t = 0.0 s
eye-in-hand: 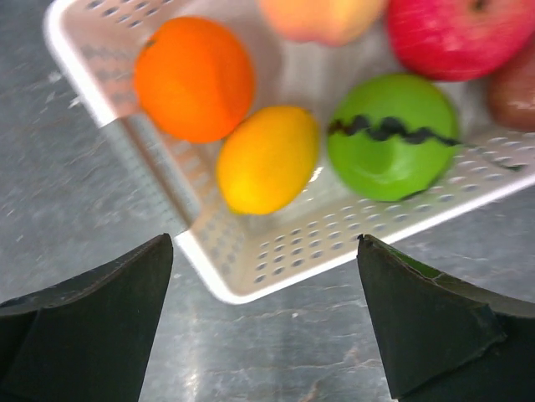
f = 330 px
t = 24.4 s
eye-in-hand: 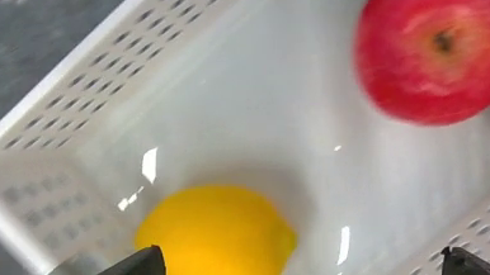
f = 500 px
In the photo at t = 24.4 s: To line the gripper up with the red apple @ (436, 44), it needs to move 6.1 cm to the right.
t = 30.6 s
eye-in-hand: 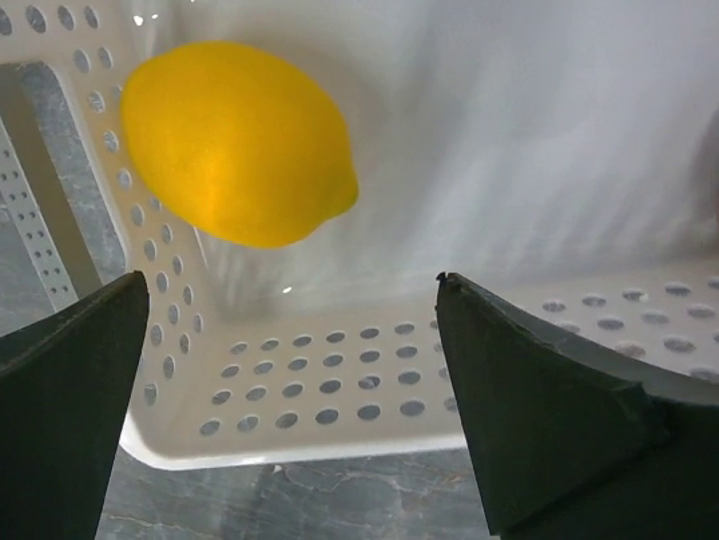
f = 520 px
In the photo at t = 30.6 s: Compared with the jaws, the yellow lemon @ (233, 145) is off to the left.
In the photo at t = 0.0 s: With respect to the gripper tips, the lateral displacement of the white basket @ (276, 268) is 0.8 cm to the right.
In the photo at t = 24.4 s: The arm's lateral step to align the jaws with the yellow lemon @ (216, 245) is 4.4 cm to the left.
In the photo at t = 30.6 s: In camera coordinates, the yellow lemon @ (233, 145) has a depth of 16.1 cm.
